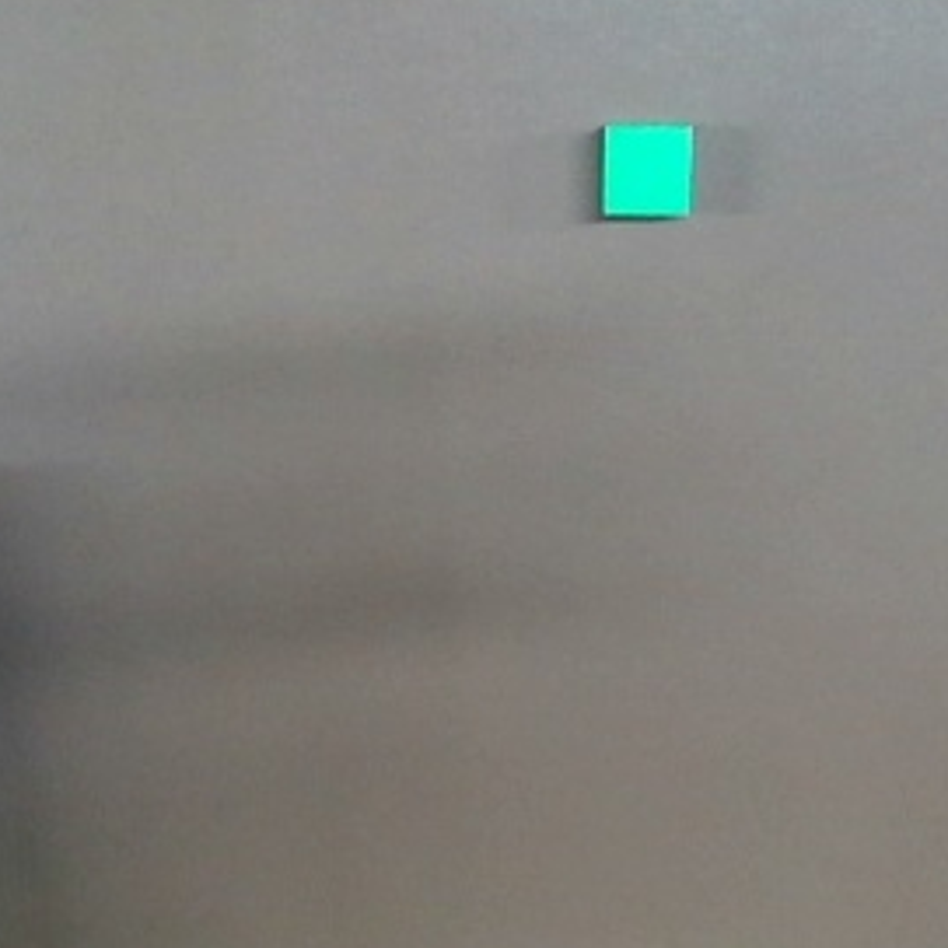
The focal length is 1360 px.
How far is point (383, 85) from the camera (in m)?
0.56
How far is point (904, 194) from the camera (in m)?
0.56
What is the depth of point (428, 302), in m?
0.59
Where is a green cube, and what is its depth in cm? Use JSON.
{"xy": [648, 155], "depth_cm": 53.9}
